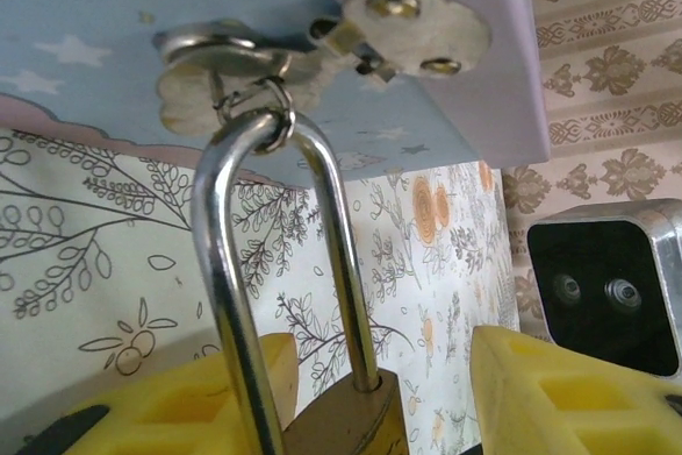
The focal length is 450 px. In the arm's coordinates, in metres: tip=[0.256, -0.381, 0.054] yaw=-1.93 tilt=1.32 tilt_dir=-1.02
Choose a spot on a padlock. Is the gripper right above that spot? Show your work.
Padlock: pixel (349, 429)
Going straight down, the gripper lands at: (237, 356)
Offset right in the picture ≈ -0.014 m (as if seen from straight overhead; perspective puts the point's pixel right of the landing spot)
Offset up in the picture ≈ -0.013 m
Picture right, in the arm's axes = (cos(yaw), sin(yaw)) = (cos(-1.93), sin(-1.93)) = (-0.352, -0.936)
Picture up, in the arm's axes = (-sin(yaw), cos(yaw)) = (0.936, -0.352)
Move = offset right × picture right + offset up × picture up = -0.014 × (-0.352, -0.936) + (-0.013) × (0.936, -0.352) = (-0.007, 0.018) m
Target = tip + move = (0.256, -0.381) + (-0.007, 0.018) = (0.249, -0.363) m
Distance to move = √((-0.007)² + 0.018²) = 0.019 m
Lined up (within 0.02 m)? 0.019 < 0.02, so yes
